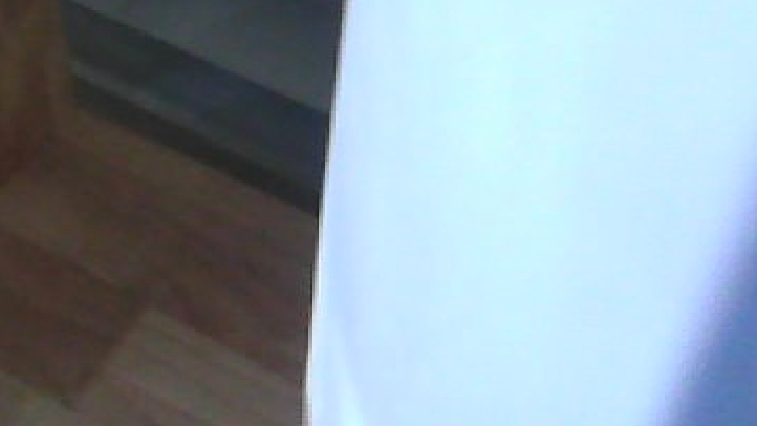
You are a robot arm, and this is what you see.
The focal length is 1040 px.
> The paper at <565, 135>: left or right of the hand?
right
